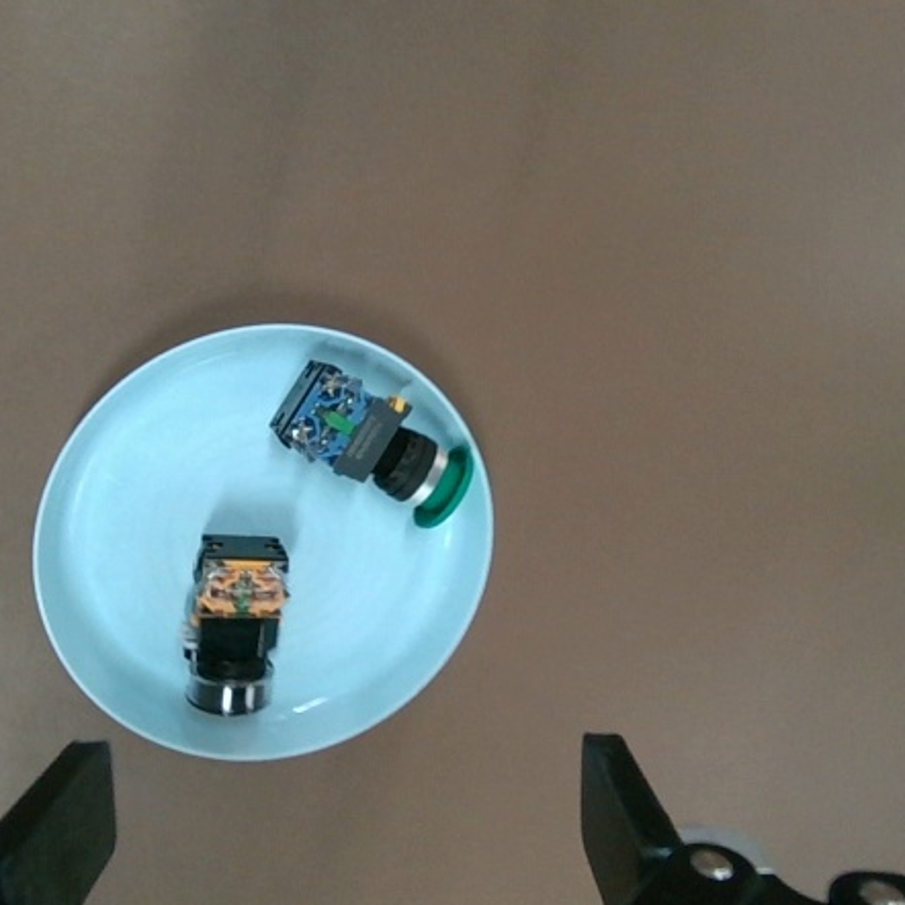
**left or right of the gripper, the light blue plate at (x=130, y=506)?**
left

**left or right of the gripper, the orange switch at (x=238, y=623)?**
left

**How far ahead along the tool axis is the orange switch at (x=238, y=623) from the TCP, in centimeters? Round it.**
15 centimeters

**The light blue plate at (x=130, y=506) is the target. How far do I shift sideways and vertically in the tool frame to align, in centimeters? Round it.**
10 centimeters left, 3 centimeters up

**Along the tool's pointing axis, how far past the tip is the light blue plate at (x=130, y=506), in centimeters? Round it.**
15 centimeters

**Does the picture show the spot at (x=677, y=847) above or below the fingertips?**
below

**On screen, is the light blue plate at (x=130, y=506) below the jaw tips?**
no

